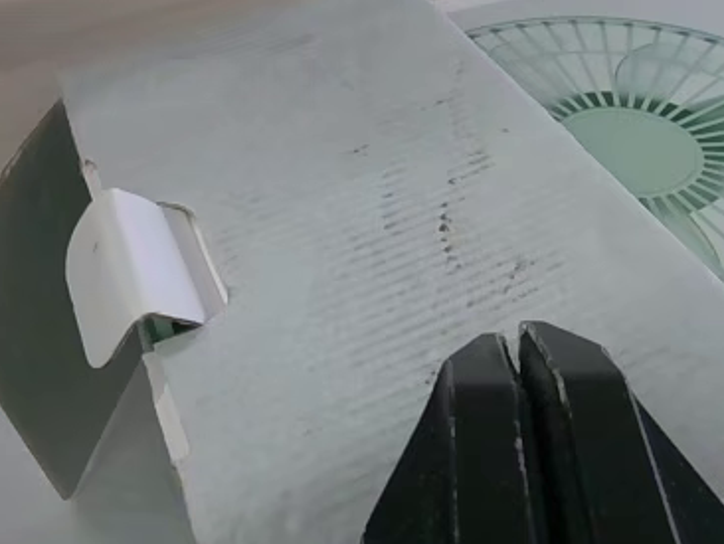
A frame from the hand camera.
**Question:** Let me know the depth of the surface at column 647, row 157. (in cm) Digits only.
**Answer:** 15.2

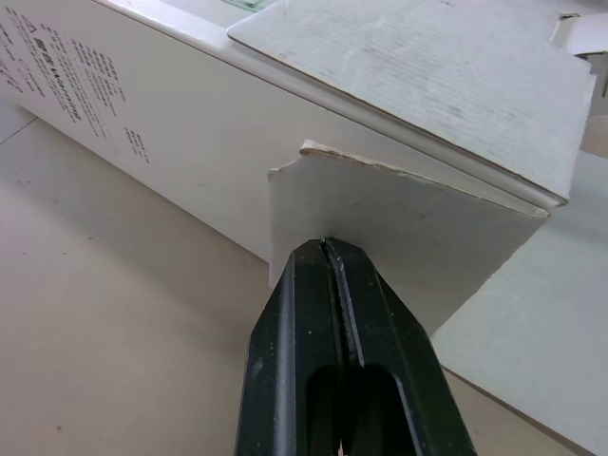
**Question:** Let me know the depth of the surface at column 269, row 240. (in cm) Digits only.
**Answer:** 11.8

